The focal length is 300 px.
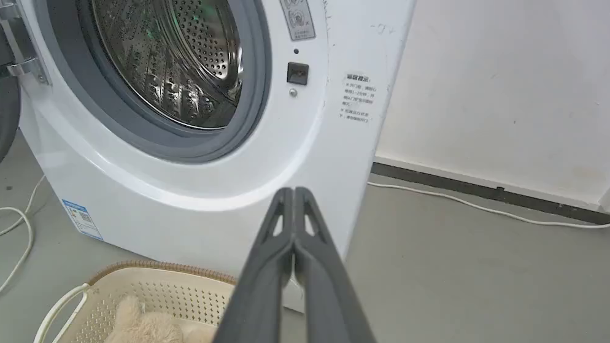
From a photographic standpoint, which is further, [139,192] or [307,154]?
[139,192]

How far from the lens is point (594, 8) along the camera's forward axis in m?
0.614

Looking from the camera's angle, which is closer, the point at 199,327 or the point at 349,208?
the point at 349,208

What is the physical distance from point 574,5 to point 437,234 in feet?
1.870

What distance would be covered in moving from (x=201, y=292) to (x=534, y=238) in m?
0.847

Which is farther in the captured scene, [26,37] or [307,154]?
[26,37]

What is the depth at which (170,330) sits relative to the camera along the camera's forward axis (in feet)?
1.489

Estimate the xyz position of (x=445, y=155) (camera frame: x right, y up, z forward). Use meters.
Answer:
(0.396, 0.046, 0.882)

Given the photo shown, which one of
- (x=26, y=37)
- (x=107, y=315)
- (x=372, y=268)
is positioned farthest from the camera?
(x=372, y=268)

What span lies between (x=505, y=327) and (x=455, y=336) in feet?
0.377

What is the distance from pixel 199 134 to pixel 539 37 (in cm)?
74.0

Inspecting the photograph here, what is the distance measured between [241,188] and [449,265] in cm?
56.2

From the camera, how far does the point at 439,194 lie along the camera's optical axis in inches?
36.24

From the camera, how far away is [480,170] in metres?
0.875

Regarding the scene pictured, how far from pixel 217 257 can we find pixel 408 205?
0.579m

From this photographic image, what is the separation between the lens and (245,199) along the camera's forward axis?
1.442 feet

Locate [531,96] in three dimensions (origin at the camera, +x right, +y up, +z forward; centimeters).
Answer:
(53.6, 17.8, 73.7)

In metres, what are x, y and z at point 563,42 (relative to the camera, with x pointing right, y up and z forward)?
(0.552, 0.276, 0.661)

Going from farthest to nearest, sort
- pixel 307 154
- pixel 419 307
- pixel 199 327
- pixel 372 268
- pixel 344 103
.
1. pixel 372 268
2. pixel 419 307
3. pixel 199 327
4. pixel 307 154
5. pixel 344 103

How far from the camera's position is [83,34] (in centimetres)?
44.4

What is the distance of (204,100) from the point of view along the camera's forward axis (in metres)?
0.480

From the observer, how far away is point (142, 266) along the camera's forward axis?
1.593 ft

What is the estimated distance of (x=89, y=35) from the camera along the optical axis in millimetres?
446
